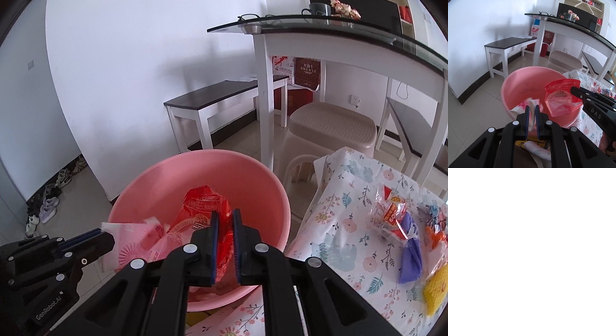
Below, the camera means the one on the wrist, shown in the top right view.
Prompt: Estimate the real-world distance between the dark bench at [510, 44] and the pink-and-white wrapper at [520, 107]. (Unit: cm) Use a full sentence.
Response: As the crow flies, the dark bench at [510, 44] to the pink-and-white wrapper at [520, 107] is 78.1 centimeters.

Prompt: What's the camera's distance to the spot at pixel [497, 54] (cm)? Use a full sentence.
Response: Measured from the camera, the spot at pixel [497, 54] is 95.1 centimeters away.

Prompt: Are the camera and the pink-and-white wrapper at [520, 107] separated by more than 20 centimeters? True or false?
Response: false

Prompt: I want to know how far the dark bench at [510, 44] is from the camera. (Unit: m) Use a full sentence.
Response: The distance from the camera to the dark bench at [510, 44] is 0.731 meters.

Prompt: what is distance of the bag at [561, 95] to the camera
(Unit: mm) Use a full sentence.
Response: Measured from the camera, the bag at [561, 95] is 174 millimeters away.

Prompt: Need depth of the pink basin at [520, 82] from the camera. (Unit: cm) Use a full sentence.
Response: From the viewpoint of this photo, the pink basin at [520, 82] is 28.8 centimeters away.

